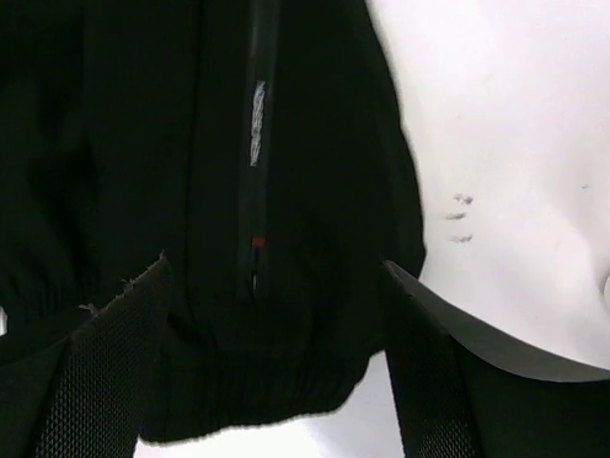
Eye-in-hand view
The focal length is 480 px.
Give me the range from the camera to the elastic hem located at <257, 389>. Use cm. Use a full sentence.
The elastic hem located at <257, 389> is at a depth of 22.0 cm.
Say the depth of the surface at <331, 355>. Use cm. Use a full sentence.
The surface at <331, 355> has a depth from the camera of 22.7 cm.
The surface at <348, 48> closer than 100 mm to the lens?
no
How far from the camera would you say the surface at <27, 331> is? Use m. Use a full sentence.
In camera coordinates, the surface at <27, 331> has a depth of 0.090 m.
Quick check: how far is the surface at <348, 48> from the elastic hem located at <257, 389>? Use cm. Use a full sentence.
Taking depth into account, the surface at <348, 48> and the elastic hem located at <257, 389> are 16.8 cm apart.
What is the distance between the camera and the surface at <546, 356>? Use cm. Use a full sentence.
The distance from the camera to the surface at <546, 356> is 8.0 cm.
